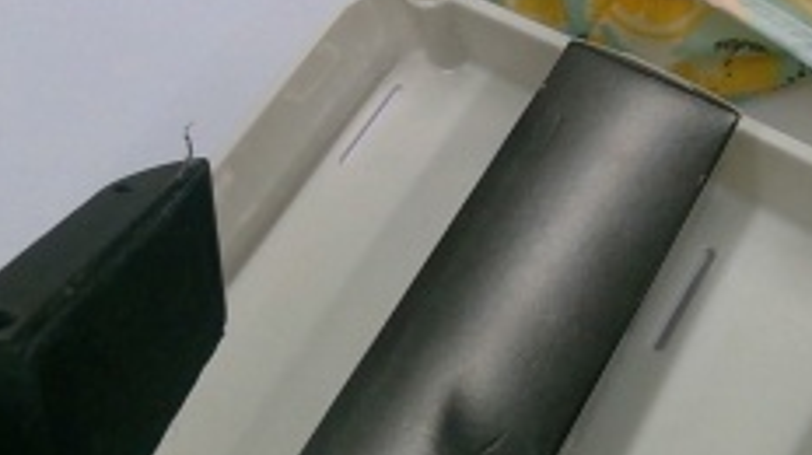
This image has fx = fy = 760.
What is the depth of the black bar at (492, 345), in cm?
16.9
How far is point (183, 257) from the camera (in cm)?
8.5
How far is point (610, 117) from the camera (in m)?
0.189
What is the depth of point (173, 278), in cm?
8.3
